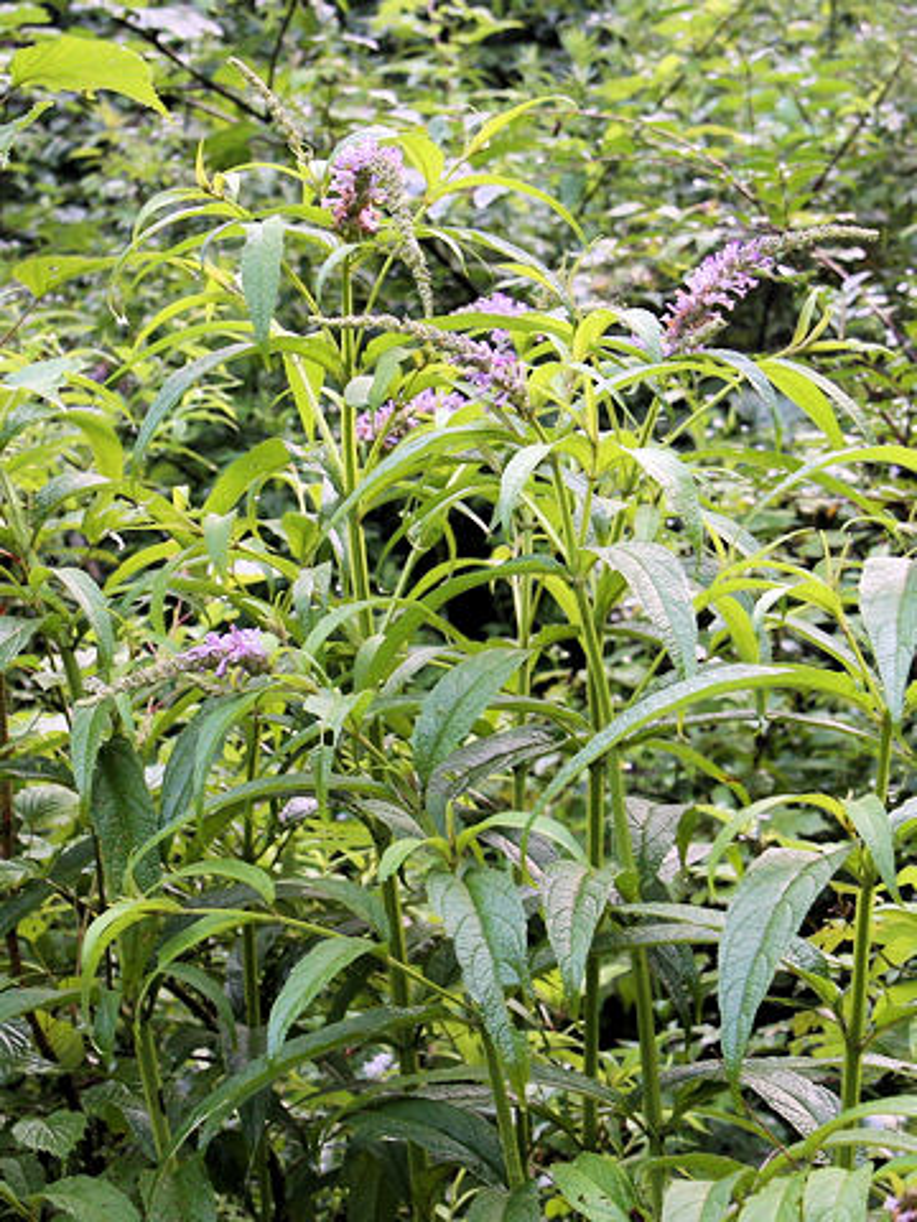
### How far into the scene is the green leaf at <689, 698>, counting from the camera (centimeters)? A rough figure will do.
75 cm

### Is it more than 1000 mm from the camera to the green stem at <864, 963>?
No

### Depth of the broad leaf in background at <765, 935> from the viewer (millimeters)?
756 mm

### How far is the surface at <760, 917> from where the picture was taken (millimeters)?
763 mm

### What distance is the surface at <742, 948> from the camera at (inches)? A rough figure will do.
30 in

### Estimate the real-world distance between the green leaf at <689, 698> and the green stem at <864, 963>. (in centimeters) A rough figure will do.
14 cm

